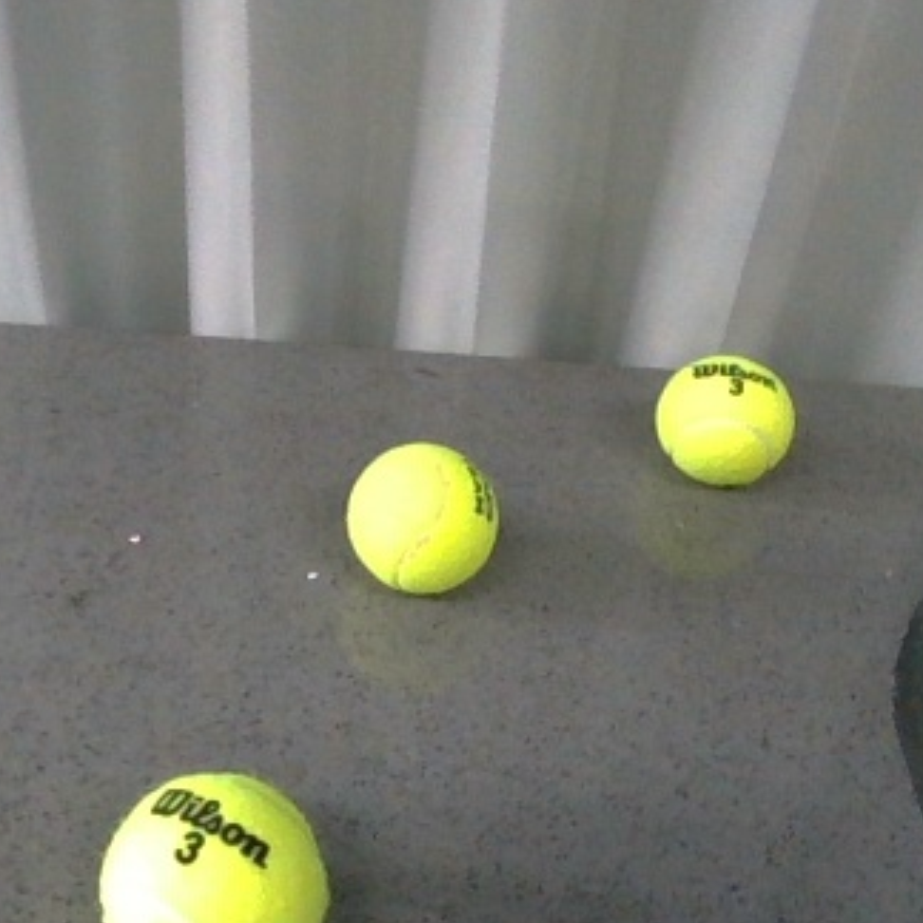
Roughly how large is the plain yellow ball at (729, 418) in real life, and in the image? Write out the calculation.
True size ≈ 6.9 cm
Opposite edges: (665, 451), (787, 390)
Size in pixels = √((787 - 665)² + (451 - 390)²) = 136 px
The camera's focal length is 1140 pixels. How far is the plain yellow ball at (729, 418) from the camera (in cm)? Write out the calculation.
Depth = focal length · true size / size in pixels = 1140 · 6.9 / 136 = 57.8 cm
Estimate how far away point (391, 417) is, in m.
0.654
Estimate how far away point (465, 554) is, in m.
0.494
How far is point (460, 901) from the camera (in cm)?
38.5
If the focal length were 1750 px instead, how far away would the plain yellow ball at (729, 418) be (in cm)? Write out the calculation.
Depth = focal length · true size / size in pixels = 1750 · 6.9 / 136 = 88.8 cm
